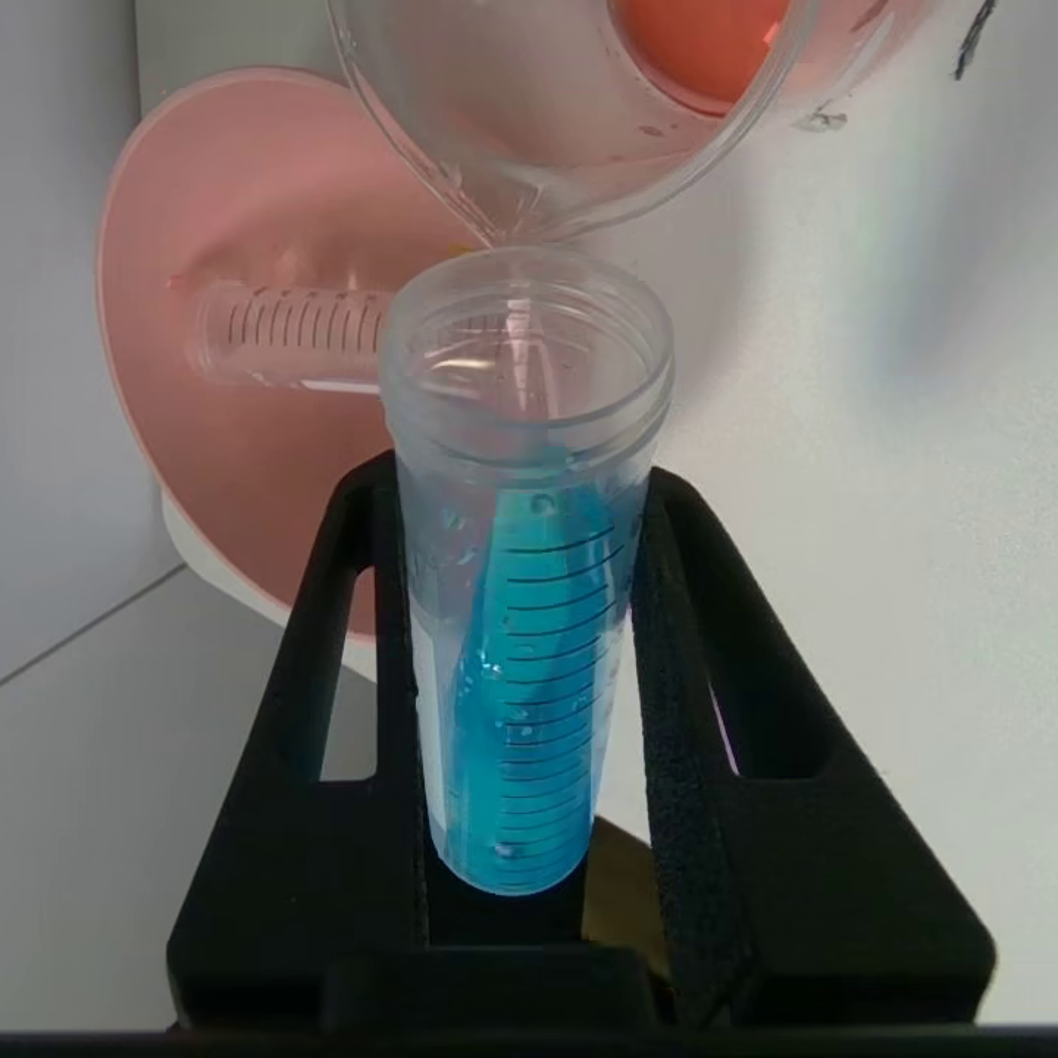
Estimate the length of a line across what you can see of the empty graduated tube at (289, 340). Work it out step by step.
Actual span ≈ 2.8 cm
Edge pixels: (286, 387), (293, 289)
Span in pixels = √((293 − 286)² + (387 − 289)²) = 98 px
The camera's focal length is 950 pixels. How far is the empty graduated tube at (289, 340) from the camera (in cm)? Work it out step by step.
Distance from the camera = focal length × actual span / span in pixels = 950 × 2.8 / 98 = 27.1 cm
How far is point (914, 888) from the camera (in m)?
0.068
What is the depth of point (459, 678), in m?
0.125
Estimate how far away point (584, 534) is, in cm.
10.9
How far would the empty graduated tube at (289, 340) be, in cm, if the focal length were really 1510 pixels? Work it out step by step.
Distance from the camera = focal length × actual span / span in pixels = 1510 × 2.8 / 98 = 43.1 cm
